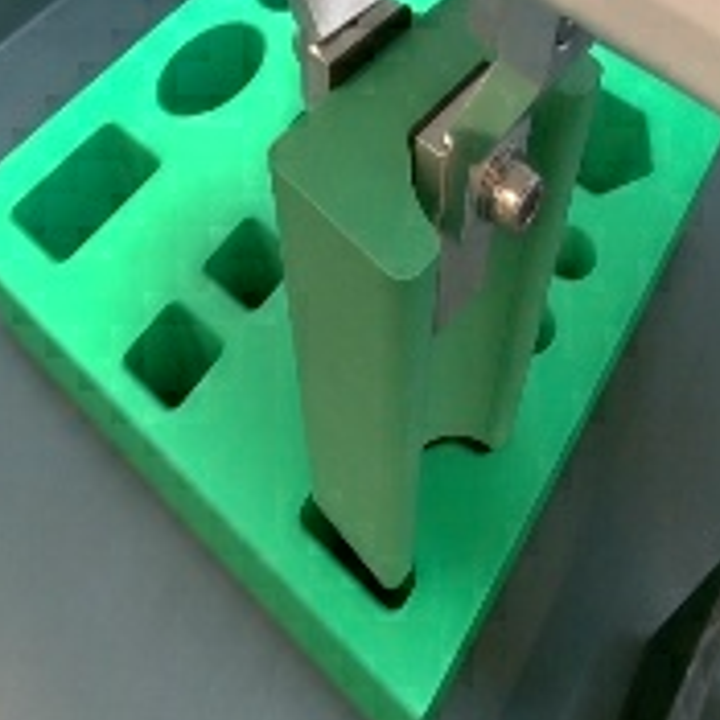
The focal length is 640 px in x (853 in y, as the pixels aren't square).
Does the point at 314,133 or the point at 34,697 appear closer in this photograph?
the point at 314,133

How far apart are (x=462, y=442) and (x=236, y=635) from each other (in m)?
0.10

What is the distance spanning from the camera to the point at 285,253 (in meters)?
0.13

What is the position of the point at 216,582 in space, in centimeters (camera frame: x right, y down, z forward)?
(-5.3, 6.2, 23.6)

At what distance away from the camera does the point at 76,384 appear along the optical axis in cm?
24.1

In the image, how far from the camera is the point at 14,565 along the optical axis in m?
0.24

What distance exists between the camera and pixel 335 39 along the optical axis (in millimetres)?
129

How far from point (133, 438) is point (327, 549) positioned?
79mm

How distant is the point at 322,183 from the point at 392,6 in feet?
0.12

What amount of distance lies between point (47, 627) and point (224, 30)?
0.21m

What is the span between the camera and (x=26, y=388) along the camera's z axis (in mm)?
273

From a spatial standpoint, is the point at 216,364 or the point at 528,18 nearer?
the point at 528,18

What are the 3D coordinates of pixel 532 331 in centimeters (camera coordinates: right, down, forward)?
(4.5, -0.6, 16.7)

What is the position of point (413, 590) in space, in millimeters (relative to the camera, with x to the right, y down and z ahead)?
(16, 50, 185)

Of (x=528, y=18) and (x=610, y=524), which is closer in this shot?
(x=528, y=18)

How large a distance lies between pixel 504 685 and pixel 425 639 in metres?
0.06

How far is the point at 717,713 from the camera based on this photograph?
0.21 m

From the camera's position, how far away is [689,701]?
0.16 meters

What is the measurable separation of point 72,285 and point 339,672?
0.14 meters

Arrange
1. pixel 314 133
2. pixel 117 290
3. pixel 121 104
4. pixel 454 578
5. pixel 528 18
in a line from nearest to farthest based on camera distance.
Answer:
pixel 528 18 < pixel 314 133 < pixel 454 578 < pixel 117 290 < pixel 121 104

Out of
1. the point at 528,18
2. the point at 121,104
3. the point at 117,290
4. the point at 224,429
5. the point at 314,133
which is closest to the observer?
the point at 528,18

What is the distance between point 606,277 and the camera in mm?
238

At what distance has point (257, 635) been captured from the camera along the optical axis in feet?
0.74
